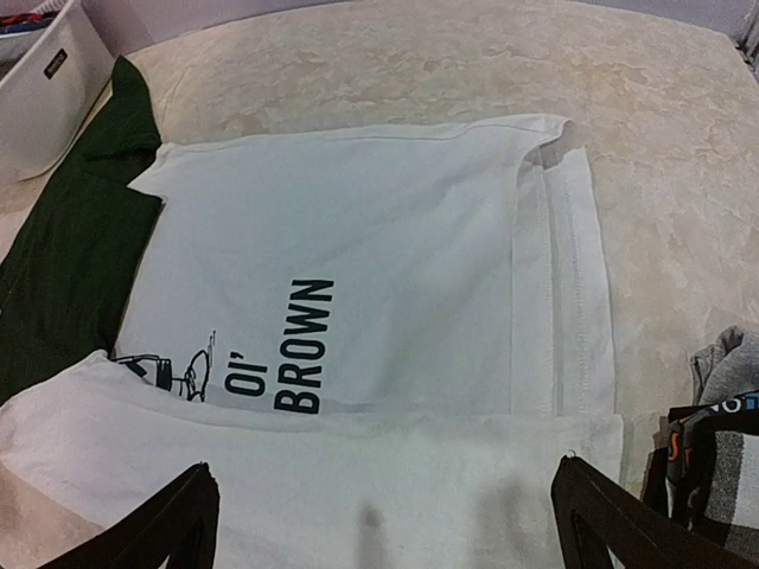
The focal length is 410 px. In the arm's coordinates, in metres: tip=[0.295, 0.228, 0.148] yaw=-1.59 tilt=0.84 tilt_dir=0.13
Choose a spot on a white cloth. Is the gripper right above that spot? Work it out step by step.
White cloth: pixel (372, 267)
Where the gripper would land: (425, 463)
Gap right in the image ≈ -0.028 m
Gap up in the image ≈ 0.126 m
Image right, in the arm's axes = (cos(yaw), sin(yaw)) = (cos(-1.59), sin(-1.59)) = (-0.019, -1.000)
Image up, in the arm's axes = (-sin(yaw), cos(yaw)) = (1.000, -0.019)
Move = gap right × image right + gap up × image up = -0.028 × (-0.019, -1.000) + 0.126 × (1.000, -0.019) = (0.127, 0.026) m
Goal = tip + move = (0.295, 0.228) + (0.127, 0.026) = (0.422, 0.254) m
Distance to move = √(0.127² + 0.026²) = 0.130 m
Lined up (within 0.02 m)? 0.130 ≥ 0.02, so no
